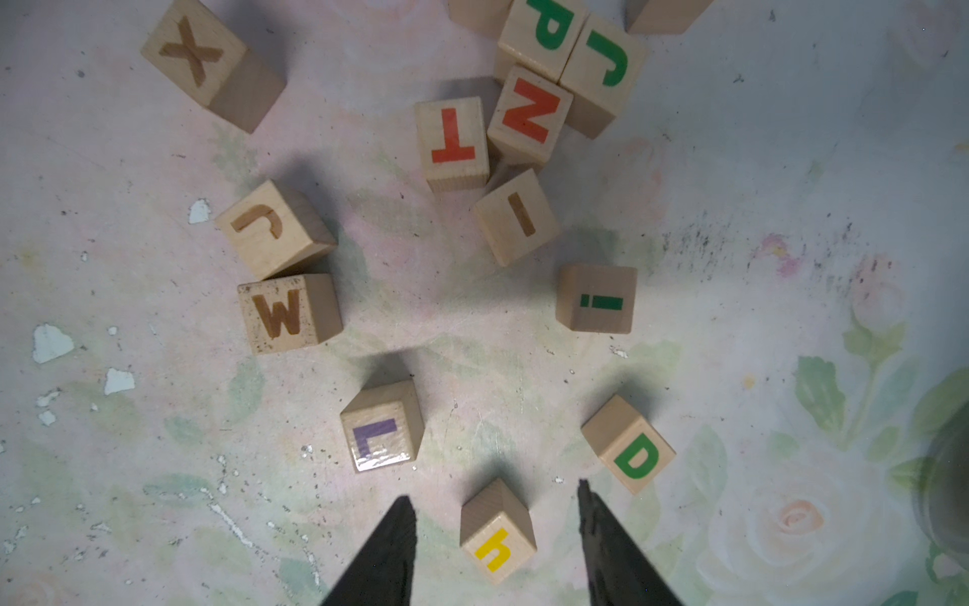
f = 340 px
(1) Relative to the hand, does the small light-wood letter cube at pixel (597, 289) fall on the left or right?
Solution: right
(2) gripper to the light-wood letter block at pixel (381, 419): go left or go right?
Solution: left
(3) At what distance from the camera does the small light-wood letter cube at pixel (597, 289) appear? (Unit: centimeters) Number only.
Solution: 15.9
(4) Compute the distance along the gripper's forward axis from the finger tips to the light-wood letter block at pixel (381, 419). (Unit: centimeters) Number only.
Solution: 5.9
(5) tell me up or down in the wrist image to point at the small light-wood letter cube at pixel (597, 289)
Solution: up
